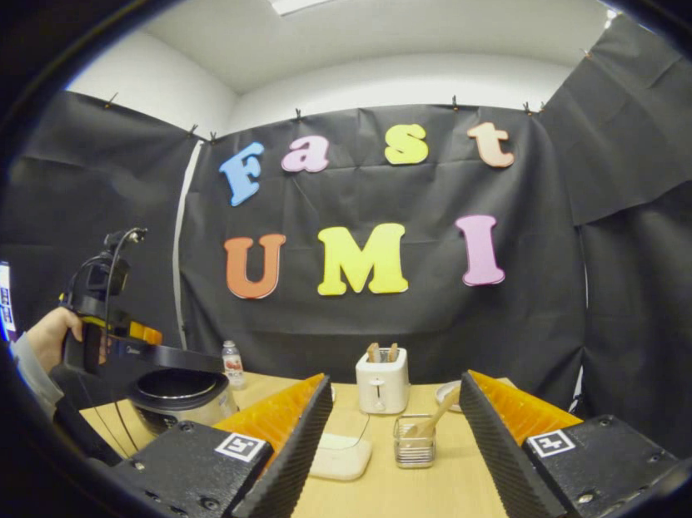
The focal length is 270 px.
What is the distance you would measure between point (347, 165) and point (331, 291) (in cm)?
66.1

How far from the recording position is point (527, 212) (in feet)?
3.049

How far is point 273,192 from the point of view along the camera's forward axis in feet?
4.003

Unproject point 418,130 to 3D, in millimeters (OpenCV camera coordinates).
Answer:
(331, -738, 1158)

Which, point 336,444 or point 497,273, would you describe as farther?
point 497,273

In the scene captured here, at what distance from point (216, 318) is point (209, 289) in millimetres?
155

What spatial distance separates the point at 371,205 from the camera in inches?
44.67

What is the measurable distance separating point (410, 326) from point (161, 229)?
1.193 meters

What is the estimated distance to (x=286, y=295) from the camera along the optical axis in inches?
43.24

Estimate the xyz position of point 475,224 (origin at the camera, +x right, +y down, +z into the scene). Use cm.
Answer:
(51.3, -16.2, 97.4)

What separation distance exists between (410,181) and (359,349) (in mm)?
834

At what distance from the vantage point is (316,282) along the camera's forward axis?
108.7 cm

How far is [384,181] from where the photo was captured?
3.753 feet

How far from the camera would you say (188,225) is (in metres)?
1.189

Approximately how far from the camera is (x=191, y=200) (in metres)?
1.217

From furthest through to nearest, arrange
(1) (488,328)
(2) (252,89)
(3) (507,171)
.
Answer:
1. (2) (252,89)
2. (3) (507,171)
3. (1) (488,328)

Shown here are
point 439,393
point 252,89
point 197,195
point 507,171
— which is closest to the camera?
point 439,393

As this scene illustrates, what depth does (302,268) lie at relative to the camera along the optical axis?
110.9cm

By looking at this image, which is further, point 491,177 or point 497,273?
point 491,177

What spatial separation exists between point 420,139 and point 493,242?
2.191 feet

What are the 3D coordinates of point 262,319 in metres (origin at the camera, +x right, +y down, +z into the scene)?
(-0.368, 0.290, 1.096)

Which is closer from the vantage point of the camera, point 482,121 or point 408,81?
point 482,121

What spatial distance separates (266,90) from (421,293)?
6.963 feet
